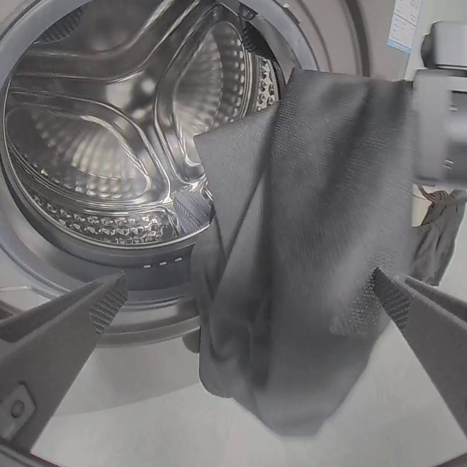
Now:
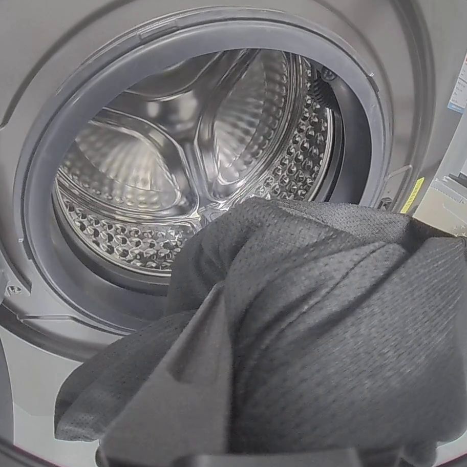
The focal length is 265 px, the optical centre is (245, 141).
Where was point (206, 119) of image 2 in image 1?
[163, 99]
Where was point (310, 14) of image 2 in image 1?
out of view
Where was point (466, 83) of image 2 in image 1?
[406, 20]
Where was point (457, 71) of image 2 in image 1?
[392, 7]
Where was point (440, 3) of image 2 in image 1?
out of view
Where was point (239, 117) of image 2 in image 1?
[197, 96]
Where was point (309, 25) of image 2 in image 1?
out of view
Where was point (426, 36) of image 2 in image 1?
out of view
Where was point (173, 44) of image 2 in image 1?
out of view
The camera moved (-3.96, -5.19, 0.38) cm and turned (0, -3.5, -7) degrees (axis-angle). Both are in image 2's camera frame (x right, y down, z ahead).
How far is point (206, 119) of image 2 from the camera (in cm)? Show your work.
In image 1: (163, 99)
Lens distortion: small
Corrected for the turn = (163, 99) rotated by (0, 3.5, 7) degrees = (186, 91)
Disparity in y = 91 - 119 = -28 px
Pixels from centre = 91 - 141 = -50 px
Depth = (focal length * move down - pixels from centre * move ahead) / disparity = (265 * (-5.19) - (-50) * 0.38) / (-28) = (-1375.35 - (-19)) / (-28) = -1356.35 / (-28) = 48.4 cm
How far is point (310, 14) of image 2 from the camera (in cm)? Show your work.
In image 1: out of view, so can't triangulate
Depth ≈ 15.8 cm
